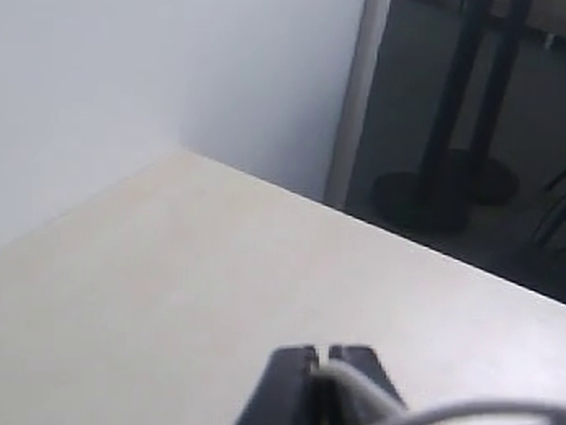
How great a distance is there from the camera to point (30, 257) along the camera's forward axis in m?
0.77

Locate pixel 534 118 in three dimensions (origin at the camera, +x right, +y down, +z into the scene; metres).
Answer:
(1.034, -0.387, 3.274)

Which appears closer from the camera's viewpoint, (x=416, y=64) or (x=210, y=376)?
(x=210, y=376)

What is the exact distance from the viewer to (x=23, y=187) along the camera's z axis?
765 millimetres

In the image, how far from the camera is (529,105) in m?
3.39

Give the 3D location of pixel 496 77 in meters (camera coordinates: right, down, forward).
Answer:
(0.656, -0.415, 2.444)

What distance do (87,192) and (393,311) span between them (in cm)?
34.4

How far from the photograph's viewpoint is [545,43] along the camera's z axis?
3746 mm

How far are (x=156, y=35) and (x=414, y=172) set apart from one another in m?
1.90

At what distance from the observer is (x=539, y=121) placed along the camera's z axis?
10.716 ft

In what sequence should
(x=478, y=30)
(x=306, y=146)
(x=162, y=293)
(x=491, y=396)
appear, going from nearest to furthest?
(x=491, y=396)
(x=162, y=293)
(x=306, y=146)
(x=478, y=30)

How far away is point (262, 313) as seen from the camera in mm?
747

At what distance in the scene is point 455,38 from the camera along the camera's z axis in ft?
12.65

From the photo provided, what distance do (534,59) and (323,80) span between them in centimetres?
281.5

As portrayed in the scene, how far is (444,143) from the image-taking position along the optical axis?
2393 mm

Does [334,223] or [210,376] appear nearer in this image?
[210,376]

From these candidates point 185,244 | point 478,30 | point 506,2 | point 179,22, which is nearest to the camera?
point 185,244

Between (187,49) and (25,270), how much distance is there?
325 millimetres

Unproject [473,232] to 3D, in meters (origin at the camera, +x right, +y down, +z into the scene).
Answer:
(0.576, 0.062, 2.413)

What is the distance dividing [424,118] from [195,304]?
2459mm

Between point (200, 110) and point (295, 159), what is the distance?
38.6 centimetres

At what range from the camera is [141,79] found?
0.87 meters

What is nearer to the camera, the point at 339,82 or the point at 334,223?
the point at 334,223
